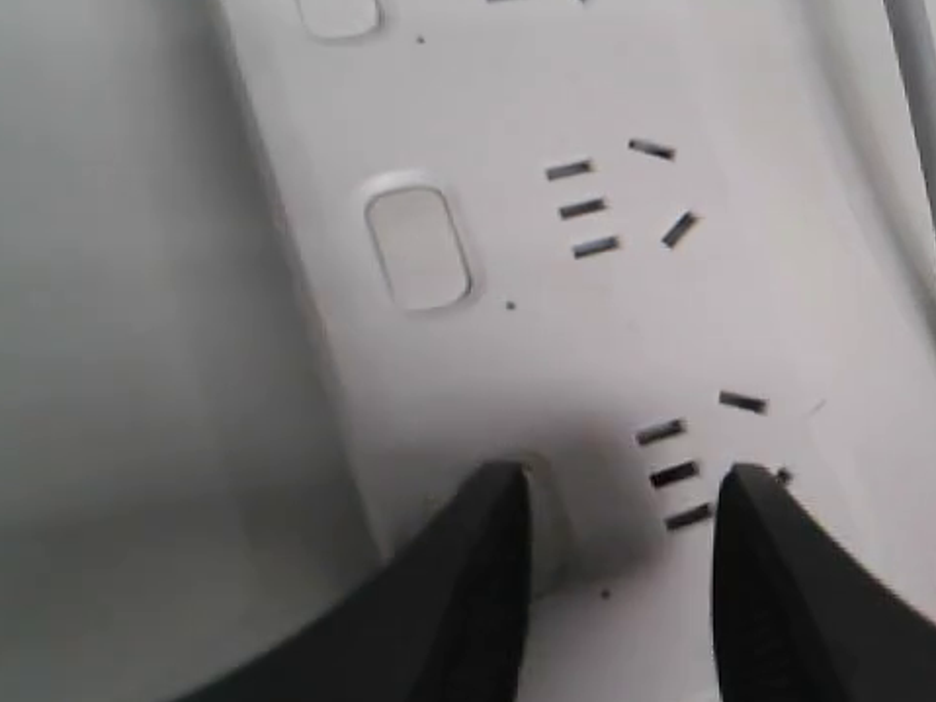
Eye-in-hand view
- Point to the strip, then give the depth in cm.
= (577, 337), 14.2 centimetres
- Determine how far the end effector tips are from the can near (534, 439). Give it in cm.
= can not found
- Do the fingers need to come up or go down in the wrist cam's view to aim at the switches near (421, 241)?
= up
